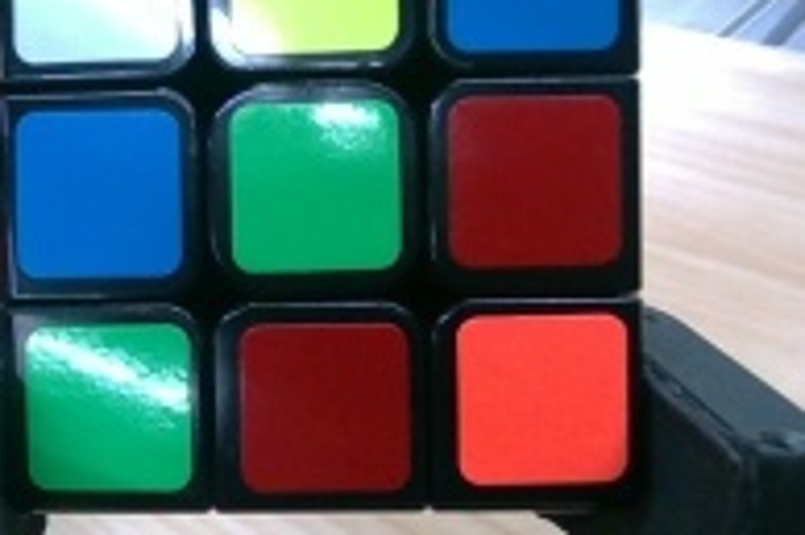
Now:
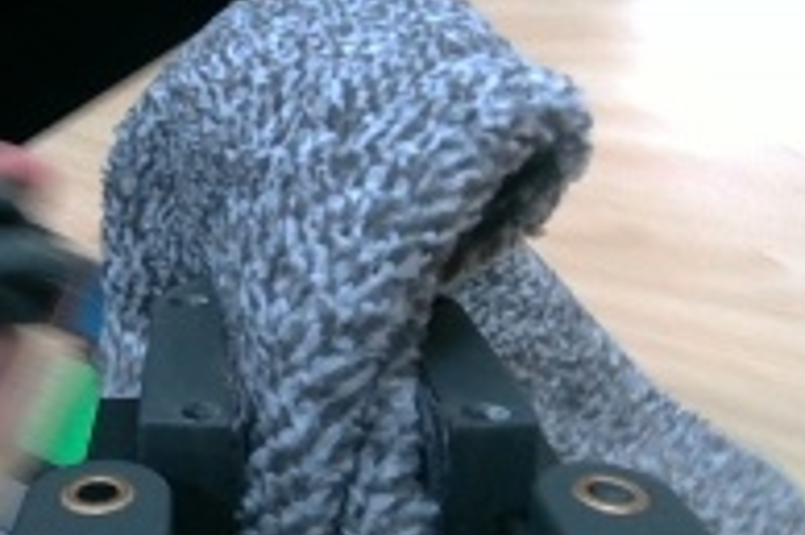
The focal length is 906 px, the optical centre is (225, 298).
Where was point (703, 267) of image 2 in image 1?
hidden
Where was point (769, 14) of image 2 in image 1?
hidden
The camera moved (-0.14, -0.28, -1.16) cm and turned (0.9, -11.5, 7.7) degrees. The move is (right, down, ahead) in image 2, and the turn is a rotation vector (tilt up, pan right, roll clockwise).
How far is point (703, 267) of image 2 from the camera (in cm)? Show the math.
Same point in image 1: hidden, so can't triangulate
Depth ~ 28.9 cm
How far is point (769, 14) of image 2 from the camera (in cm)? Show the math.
Same point in image 1: hidden, so can't triangulate
Depth ~ 40.4 cm
